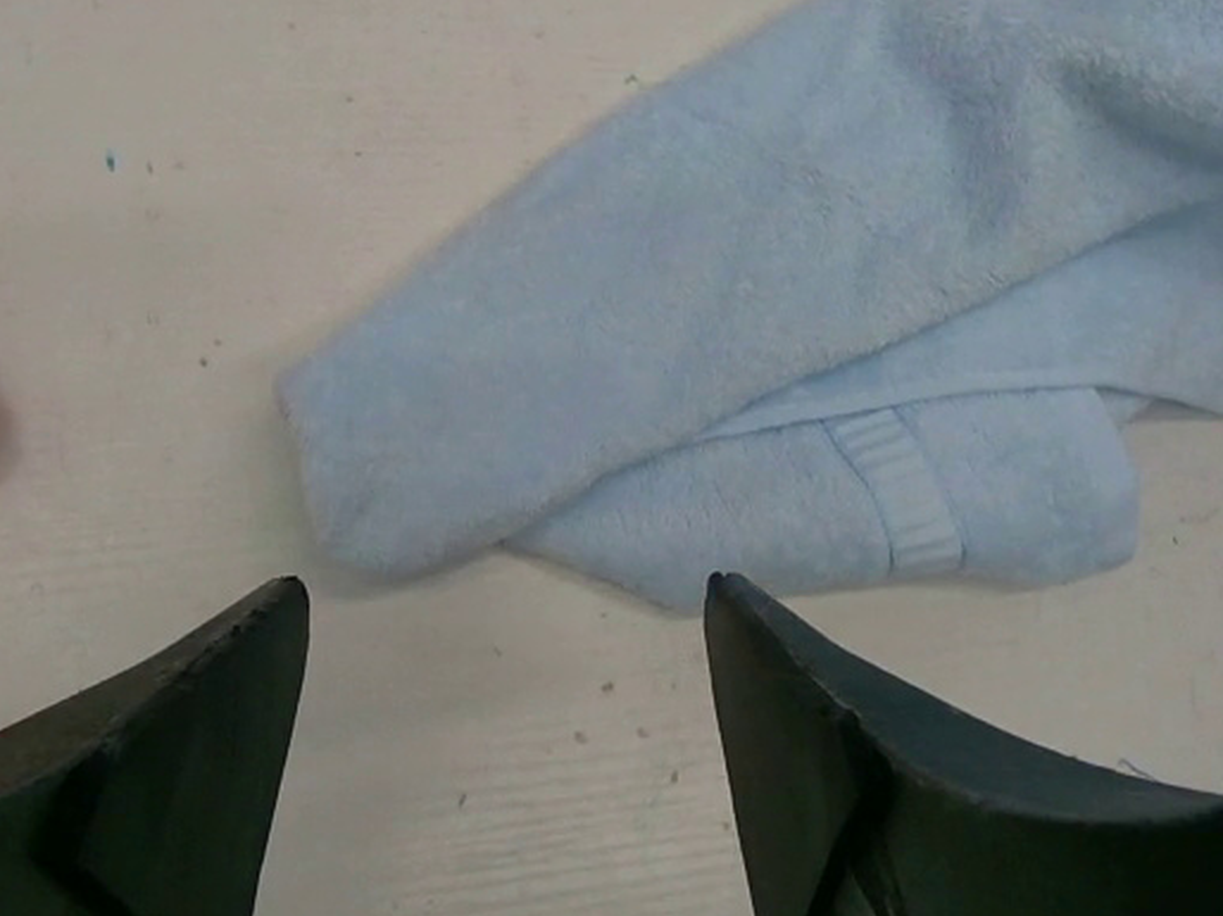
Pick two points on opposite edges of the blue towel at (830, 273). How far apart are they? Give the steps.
Physical size: about 18.3 cm
Edge pixels: (765, 28), (911, 577)
Size in the image = sqrt((911 - 765)^2 + (577 - 28)^2) = 568 px
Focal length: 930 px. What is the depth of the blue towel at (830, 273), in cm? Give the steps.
Distance from the camera = focal length * physical size / size in the image = 930 * 18.3 / 568 = 30.0 cm
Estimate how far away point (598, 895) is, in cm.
25.0
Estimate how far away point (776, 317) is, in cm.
28.6
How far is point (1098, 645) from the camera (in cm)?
29.4
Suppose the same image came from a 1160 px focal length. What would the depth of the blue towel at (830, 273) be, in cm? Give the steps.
Distance from the camera = focal length * physical size / size in the image = 1160 * 18.3 / 568 = 37.4 cm
